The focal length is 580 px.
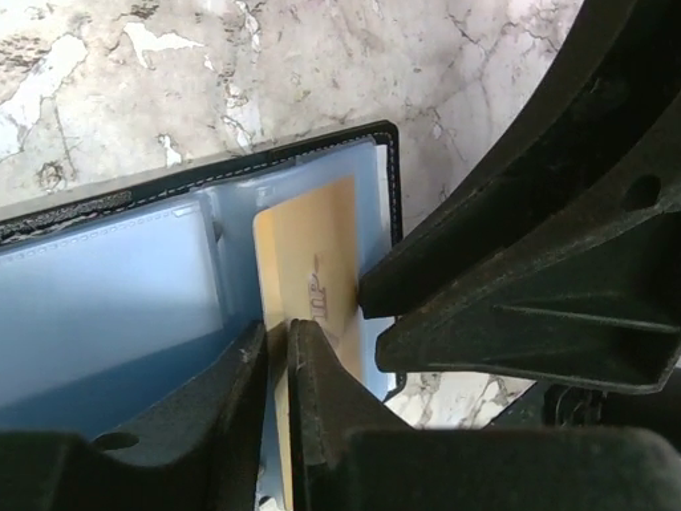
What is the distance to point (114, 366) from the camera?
0.398ft

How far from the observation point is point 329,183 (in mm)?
172

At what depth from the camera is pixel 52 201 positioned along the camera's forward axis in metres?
0.117

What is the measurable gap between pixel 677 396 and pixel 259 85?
14.50 inches

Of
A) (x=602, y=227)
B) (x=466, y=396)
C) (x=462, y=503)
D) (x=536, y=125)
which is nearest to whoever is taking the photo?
(x=462, y=503)

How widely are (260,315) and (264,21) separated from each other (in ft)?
0.263

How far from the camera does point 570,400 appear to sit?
0.383 metres

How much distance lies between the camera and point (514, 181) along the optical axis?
0.173 metres

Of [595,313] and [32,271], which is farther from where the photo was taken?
[595,313]

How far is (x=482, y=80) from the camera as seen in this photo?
0.257 meters

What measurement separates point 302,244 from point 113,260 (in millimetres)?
55

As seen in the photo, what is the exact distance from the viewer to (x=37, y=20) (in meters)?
0.111

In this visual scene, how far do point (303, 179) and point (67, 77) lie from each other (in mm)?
68

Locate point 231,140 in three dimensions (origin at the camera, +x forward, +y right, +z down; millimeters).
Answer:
(152, -29, -31)

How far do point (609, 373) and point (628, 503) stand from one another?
15.2 cm

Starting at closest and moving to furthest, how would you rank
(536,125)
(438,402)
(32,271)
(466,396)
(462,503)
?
(462,503) → (32,271) → (536,125) → (438,402) → (466,396)

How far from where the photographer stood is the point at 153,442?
70 mm

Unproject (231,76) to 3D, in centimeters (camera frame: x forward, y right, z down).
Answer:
(15.0, -2.9, -4.7)

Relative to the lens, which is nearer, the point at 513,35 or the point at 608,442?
the point at 608,442

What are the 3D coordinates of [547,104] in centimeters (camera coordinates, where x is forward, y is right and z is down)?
(17.0, 6.0, -4.4)

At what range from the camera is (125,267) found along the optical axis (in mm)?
121

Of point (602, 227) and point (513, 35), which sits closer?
point (602, 227)

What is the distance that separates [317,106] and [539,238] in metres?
0.076
